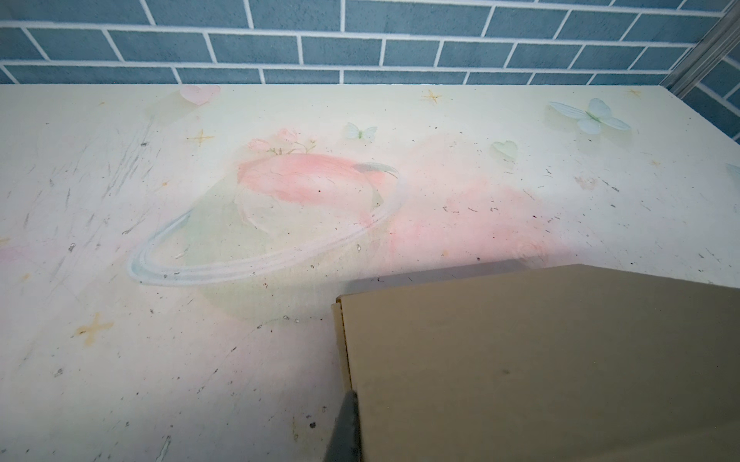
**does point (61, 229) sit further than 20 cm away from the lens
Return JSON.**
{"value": true}

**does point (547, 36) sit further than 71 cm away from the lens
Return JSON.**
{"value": false}

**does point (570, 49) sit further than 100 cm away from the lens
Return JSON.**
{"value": false}

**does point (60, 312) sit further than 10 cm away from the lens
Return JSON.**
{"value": true}

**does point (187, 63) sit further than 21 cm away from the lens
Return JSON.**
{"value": true}

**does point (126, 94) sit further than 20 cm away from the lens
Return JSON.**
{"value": true}

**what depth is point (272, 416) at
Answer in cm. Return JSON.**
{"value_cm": 17.9}

